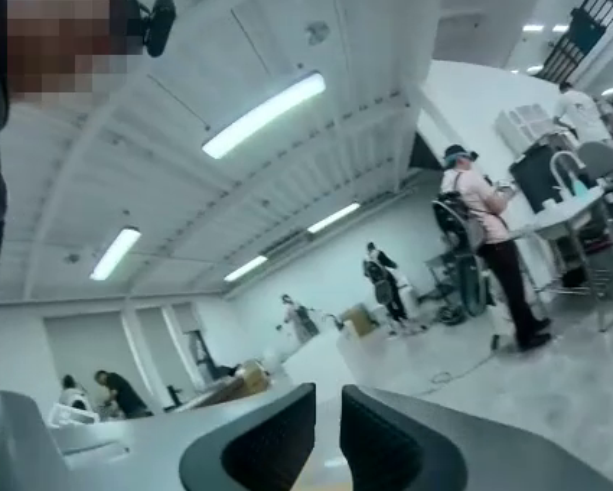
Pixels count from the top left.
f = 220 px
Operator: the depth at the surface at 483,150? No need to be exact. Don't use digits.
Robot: One hundred sixty-eight centimetres.
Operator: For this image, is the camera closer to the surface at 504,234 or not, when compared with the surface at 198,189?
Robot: Yes.
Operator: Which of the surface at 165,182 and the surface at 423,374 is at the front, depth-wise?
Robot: The surface at 423,374.
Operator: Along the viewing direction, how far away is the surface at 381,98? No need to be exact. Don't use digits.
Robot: Two hundred forty-six centimetres.
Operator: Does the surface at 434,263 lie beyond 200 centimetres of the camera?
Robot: Yes.
